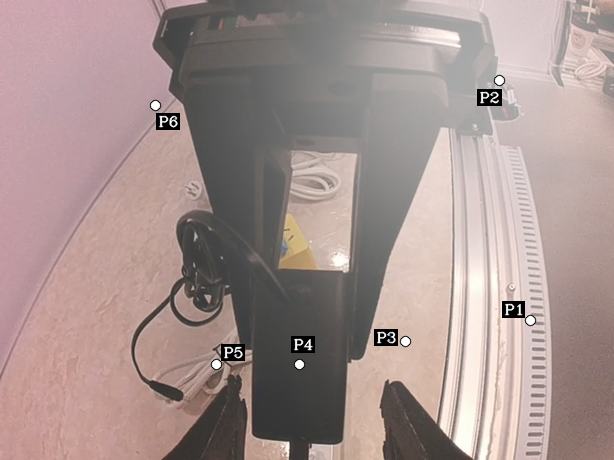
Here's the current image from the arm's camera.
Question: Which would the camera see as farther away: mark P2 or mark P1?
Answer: Mark P2 is deeper.

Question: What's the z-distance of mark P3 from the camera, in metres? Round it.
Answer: Roughly 0.36m.

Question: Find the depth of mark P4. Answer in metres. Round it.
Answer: Depth: 0.08m.

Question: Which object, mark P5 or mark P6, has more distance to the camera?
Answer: Mark P6, I'd say.

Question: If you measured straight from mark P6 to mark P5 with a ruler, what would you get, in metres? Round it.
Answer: Straight line: 0.76m.

